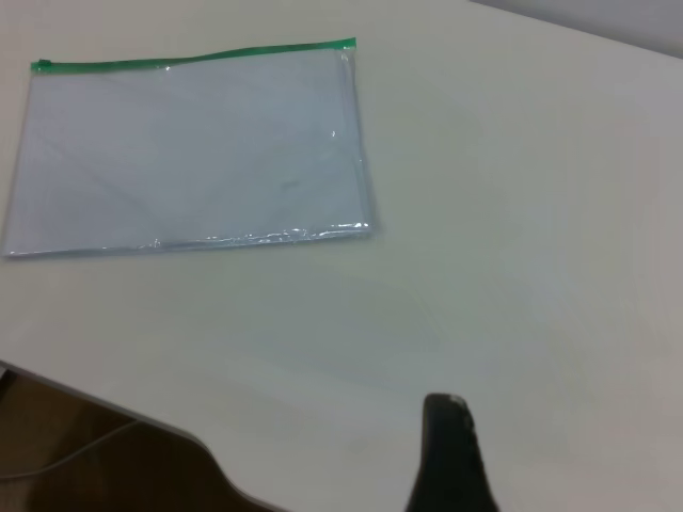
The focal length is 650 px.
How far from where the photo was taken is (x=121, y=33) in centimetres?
69.8

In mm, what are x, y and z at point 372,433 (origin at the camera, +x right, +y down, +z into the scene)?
(27, 125, 472)

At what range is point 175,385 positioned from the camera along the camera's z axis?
0.49 metres

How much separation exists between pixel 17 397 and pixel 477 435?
1.09 metres

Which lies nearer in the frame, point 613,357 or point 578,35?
point 613,357

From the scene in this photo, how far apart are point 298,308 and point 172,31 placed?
0.36 metres

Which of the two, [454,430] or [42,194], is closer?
[454,430]

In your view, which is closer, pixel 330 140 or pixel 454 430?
pixel 454 430

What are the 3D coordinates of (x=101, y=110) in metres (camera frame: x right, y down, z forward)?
(-0.227, -0.147, 0.636)

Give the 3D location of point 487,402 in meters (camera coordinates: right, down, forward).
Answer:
(0.113, 0.106, 0.487)

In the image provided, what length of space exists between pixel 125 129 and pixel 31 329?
0.705 feet

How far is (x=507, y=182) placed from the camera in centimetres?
60.1

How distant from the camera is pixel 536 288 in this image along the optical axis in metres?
0.54

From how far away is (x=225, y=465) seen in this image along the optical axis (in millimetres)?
457

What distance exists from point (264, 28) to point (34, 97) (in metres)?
0.24

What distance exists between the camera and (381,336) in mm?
514

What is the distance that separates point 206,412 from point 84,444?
87.4 cm

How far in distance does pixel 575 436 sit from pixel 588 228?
7.55 inches

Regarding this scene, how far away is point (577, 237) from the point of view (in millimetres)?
570

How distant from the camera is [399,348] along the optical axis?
509 millimetres

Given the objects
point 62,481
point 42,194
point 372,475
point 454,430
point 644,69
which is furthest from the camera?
point 62,481

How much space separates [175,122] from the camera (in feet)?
2.07

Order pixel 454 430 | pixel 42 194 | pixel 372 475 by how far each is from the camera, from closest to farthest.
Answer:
pixel 454 430 < pixel 372 475 < pixel 42 194
